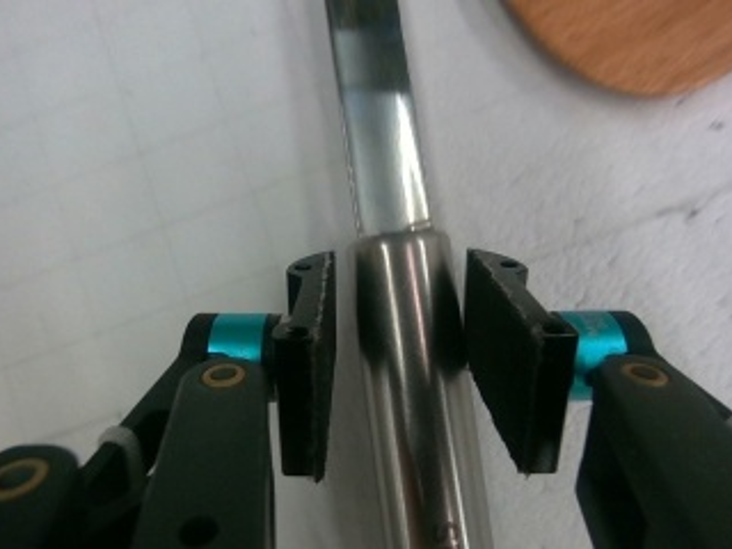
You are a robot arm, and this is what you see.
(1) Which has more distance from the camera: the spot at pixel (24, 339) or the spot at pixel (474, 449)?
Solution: spot at pixel (24, 339)
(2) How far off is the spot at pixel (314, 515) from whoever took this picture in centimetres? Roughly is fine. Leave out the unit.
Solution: 11
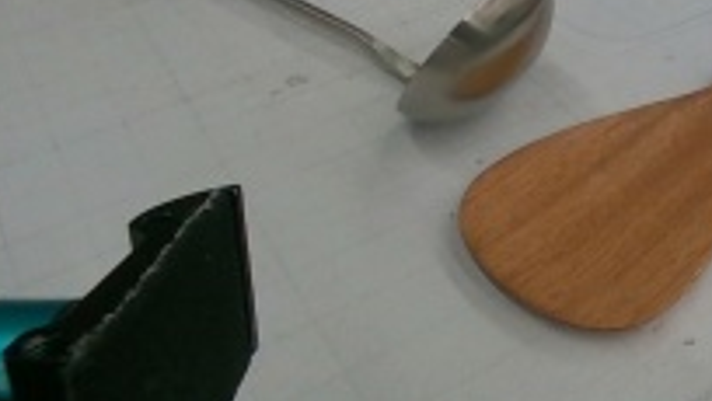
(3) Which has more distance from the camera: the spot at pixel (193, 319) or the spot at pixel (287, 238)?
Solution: spot at pixel (287, 238)
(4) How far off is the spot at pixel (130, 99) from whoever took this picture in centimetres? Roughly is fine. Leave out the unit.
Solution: 30
